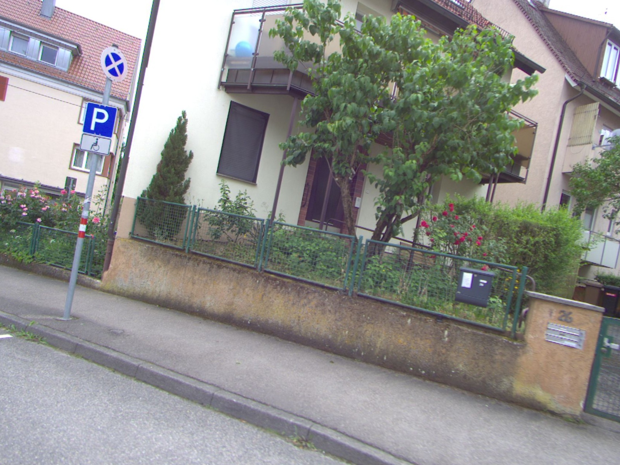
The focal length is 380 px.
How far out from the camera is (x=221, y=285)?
5977 mm

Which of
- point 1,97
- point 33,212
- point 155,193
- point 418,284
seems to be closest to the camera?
point 418,284

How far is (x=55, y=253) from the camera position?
27.5 ft

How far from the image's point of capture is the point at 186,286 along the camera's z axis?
6253 millimetres

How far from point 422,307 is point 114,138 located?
15.8 ft

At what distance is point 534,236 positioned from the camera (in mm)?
7294

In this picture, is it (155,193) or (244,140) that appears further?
(244,140)

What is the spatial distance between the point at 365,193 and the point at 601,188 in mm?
9155

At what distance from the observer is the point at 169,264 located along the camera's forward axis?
6.45 m

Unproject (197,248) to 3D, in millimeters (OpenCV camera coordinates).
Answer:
(-2012, 287, 6816)

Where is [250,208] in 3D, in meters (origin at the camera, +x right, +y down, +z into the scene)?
(-1.27, -0.49, 8.22)

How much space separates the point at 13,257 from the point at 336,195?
758 cm

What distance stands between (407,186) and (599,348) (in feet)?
9.28

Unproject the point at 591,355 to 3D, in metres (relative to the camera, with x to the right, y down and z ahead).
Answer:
(2.94, 1.24, 3.96)

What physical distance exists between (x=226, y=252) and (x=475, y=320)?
154 inches

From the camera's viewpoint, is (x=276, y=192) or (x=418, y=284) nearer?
(x=418, y=284)

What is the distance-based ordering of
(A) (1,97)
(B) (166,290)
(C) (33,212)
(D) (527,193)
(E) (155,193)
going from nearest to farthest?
(B) (166,290), (E) (155,193), (C) (33,212), (D) (527,193), (A) (1,97)

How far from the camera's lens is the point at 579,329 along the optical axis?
13.2ft

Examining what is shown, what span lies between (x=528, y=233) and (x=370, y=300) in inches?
174

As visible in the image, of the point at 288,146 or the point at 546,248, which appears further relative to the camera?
the point at 546,248

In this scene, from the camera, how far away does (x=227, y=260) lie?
6156mm

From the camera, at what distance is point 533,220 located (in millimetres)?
7256

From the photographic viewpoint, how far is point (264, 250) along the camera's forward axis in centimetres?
664
